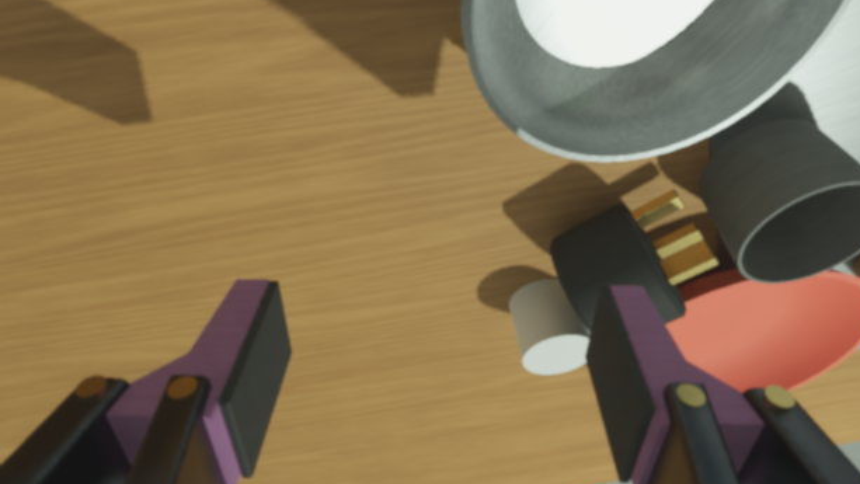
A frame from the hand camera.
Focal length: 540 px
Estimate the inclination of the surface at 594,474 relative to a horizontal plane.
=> 0 degrees
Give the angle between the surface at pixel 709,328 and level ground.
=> 0 degrees
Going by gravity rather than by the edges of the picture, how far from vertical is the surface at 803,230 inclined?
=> 3 degrees
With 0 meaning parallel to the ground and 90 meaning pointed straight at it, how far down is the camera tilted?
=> 42 degrees
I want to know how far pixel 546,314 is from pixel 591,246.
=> 0.05 m
